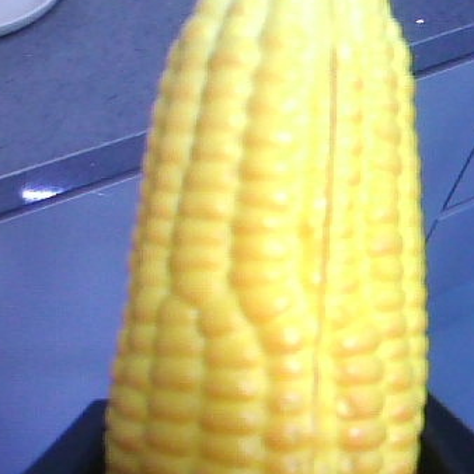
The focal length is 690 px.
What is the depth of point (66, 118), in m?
0.59
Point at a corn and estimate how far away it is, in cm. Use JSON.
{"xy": [267, 391], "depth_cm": 8.4}
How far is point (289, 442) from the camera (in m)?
0.08
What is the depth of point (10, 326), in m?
0.72
